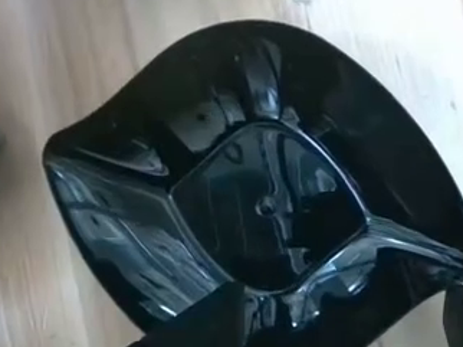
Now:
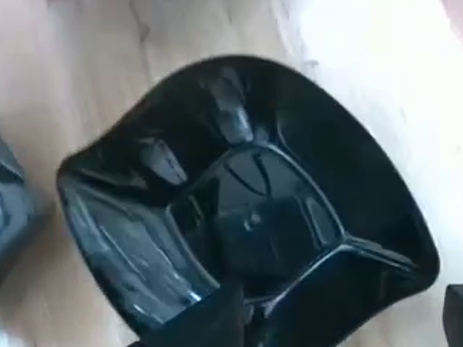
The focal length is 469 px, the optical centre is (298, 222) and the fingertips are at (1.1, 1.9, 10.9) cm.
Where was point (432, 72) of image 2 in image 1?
[431, 22]
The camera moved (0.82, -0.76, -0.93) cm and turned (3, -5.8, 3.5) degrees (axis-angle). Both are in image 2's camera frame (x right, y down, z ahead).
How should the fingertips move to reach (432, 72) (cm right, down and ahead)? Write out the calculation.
Same point in image 1: (431, 22)
Lens distortion: small
With the camera's turn undone = (431, 22) rotated by (-3, 5.8, -3.5) degrees = (468, 35)
Shift in y = 35 - 72 = -37 px
Pixels from centre = 35 - 222 = -187 px
Depth = (focal length × move down - pixels from centre × move ahead) / shift = (469 × (-0.76) - (-187) × (-0.93)) / (-37) = (-356.44 - 173.91) / (-37) = -530.35 / (-37) = 14.3 cm
Right of the camera = (x - centre x) × depth / focal length = (432 - 298) × 14.3 / 469 = 4.1 cm
Down from the camera = (y - centre y) × depth / focal length = (72 - 222) × 14.3 / 469 = -4.6 cm
Offset = (right, down, depth) - fingertips = (4.1, -4.6, 14.3) - (1.1, 1.9, 10.9) = (3.0, -6.5, 3.4) cm
Between the fingers? no
